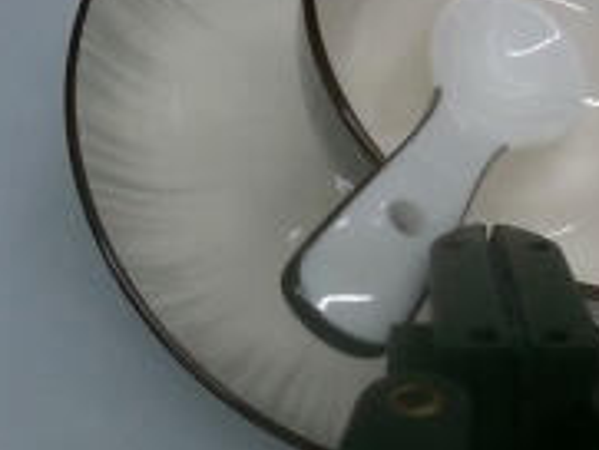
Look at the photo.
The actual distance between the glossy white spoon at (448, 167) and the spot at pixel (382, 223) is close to 0.022 m.
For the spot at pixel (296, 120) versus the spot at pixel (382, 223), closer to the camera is the spot at pixel (382, 223).
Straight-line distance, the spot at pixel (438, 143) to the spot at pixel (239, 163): 0.082 m.
